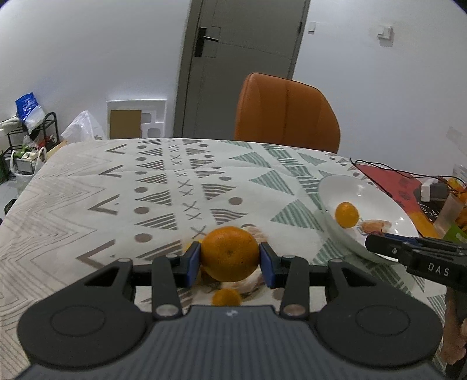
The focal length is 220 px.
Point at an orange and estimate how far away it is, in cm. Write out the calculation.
Position in the image: (229, 250)
Endpoints: (229, 226), (229, 281)
Size in pixels = 281 - 226 = 55 px
Real size ≈ 3.6 cm
Distance = focal length * real size / size in pixels = 220 * 3.6 / 55 = 14.4 cm
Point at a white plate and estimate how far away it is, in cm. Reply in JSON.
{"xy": [372, 203], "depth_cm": 34.3}
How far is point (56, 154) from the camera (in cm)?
32.4
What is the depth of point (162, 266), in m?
0.088
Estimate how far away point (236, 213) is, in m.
0.282
